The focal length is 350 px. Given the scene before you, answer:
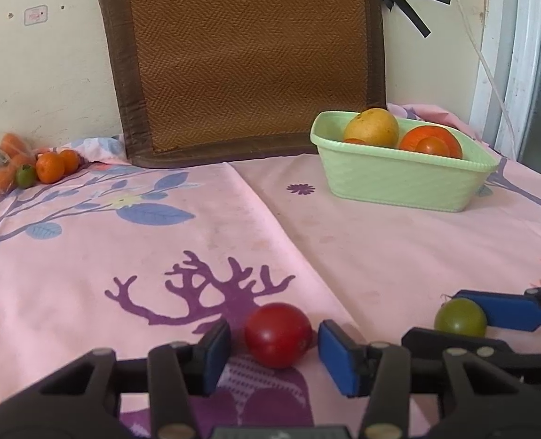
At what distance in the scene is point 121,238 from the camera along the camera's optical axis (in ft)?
0.797

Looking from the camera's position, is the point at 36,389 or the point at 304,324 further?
the point at 304,324

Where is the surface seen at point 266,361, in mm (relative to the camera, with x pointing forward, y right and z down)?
(141, -2, 61)

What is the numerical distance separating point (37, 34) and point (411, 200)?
488 mm

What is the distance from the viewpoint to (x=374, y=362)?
0.104 m

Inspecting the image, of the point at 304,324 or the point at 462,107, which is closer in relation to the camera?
the point at 304,324

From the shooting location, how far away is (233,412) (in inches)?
5.05

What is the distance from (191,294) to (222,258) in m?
0.038

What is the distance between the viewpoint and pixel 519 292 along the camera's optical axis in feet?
0.627

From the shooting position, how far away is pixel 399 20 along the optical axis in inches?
19.01

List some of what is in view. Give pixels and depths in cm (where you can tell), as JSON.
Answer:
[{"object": "green fruit", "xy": [26, 176], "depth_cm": 34.3}, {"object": "white cable", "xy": [469, 32]}, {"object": "light green basket", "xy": [401, 181], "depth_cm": 27.8}, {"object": "woven brown cushion", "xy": [243, 42], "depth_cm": 42.4}, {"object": "red tomato", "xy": [278, 334], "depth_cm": 14.0}, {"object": "green tomato", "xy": [460, 317], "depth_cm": 14.5}]

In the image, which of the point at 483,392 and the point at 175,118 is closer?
the point at 483,392

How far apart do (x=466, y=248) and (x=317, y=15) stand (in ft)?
1.226

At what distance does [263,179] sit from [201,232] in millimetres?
110

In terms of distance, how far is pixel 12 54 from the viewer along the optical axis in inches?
13.17

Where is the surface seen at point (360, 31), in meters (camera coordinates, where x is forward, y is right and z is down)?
(0.452, 0.129, -0.279)

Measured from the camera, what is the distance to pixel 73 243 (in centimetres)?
23.4

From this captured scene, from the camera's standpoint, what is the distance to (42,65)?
361 mm
